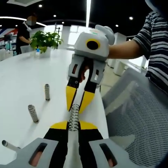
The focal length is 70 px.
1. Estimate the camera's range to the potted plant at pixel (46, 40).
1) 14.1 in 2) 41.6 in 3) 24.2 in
3
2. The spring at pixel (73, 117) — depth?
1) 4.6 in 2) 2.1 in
1
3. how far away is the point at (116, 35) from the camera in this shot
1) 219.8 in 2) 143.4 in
2
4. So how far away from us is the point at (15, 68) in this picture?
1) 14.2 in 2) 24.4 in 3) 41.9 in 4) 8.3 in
1
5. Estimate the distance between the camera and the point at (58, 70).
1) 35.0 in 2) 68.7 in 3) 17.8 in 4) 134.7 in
3
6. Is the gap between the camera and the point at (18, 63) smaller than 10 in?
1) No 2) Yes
1
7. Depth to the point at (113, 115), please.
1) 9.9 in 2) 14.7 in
1
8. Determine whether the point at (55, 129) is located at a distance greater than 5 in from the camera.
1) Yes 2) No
2
